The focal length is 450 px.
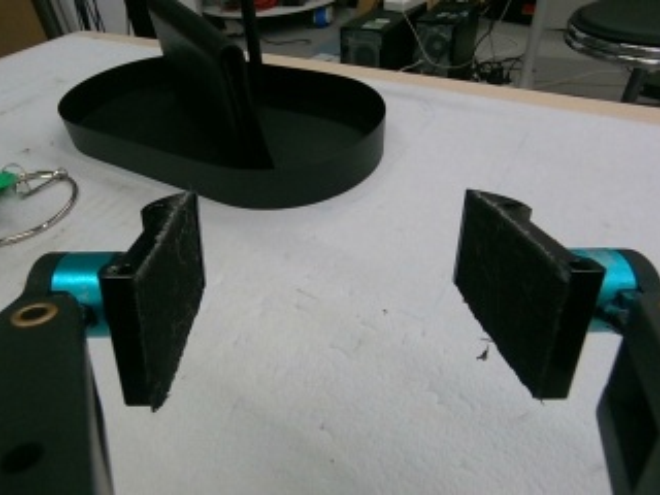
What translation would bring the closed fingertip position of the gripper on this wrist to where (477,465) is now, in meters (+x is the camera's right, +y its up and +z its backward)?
(0.053, -0.072, -0.053)

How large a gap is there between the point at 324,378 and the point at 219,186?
149 mm

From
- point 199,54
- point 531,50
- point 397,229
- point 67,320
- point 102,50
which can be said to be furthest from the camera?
point 531,50

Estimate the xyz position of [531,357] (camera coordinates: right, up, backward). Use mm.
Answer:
(37, -20, -85)

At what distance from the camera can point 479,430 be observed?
175 millimetres

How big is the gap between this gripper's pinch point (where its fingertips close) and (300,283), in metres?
0.126

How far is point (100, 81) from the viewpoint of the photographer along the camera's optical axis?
41.6cm

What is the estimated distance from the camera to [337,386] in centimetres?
19.1

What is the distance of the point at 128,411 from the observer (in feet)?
0.604

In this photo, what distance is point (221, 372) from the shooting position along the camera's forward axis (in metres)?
0.197

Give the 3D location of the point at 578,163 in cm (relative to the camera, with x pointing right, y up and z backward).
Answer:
(16.5, 5.6, -31.1)

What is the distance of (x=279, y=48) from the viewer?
101.23 inches

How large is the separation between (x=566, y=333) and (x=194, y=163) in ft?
0.824

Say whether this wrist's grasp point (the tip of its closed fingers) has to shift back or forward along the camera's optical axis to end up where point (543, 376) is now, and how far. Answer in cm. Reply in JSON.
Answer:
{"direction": "back", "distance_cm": 3.1}

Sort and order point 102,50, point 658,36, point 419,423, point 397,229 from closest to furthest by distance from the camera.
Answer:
point 419,423 < point 397,229 < point 102,50 < point 658,36

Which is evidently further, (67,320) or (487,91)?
(487,91)

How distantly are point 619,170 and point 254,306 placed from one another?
25.1 cm

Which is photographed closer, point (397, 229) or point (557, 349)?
point (557, 349)

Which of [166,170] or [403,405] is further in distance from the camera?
[166,170]

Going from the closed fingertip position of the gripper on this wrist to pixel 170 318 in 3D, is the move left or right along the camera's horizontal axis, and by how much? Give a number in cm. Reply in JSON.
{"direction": "left", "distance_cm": 3.1}

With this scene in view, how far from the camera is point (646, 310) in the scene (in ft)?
0.229

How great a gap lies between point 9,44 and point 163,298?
210.8cm

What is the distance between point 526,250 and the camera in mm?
84

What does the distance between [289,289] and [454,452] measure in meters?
0.108

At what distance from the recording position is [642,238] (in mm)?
253

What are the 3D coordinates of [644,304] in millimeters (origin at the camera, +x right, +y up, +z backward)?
(47, -9, -71)

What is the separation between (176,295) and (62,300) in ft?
0.075
